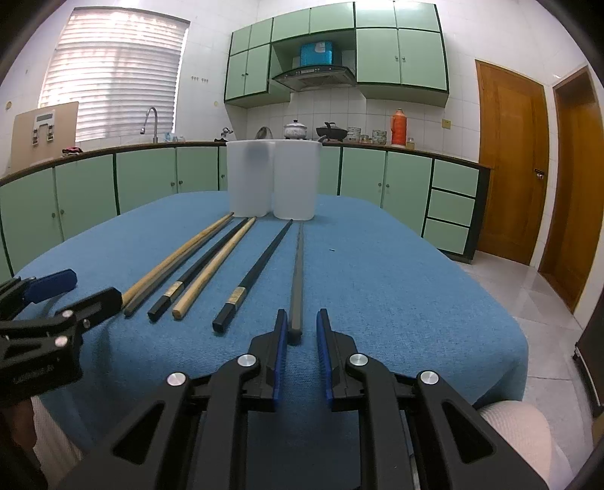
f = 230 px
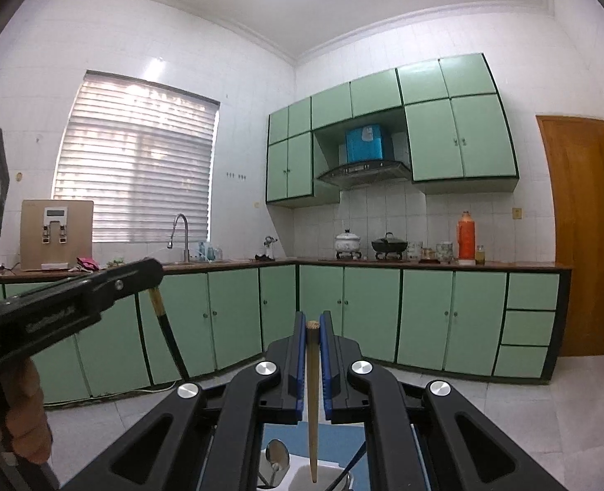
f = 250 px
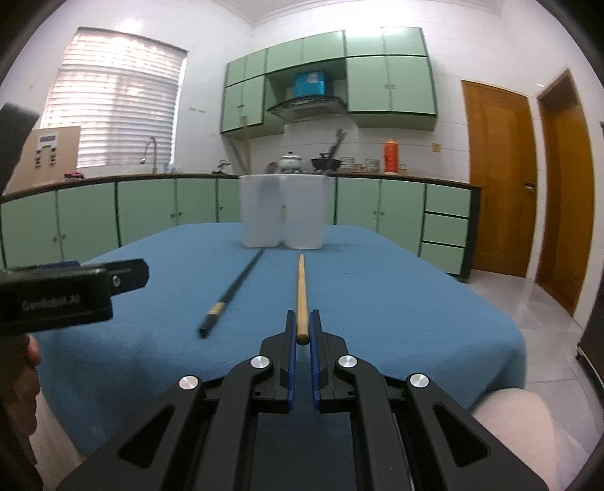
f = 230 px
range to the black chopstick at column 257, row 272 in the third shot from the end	0.183 metres
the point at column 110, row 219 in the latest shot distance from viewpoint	1.072 metres
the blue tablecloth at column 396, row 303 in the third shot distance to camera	0.197 metres
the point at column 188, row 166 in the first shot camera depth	1.523 metres
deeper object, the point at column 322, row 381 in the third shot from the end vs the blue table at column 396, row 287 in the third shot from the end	the blue table at column 396, row 287 in the third shot from the end
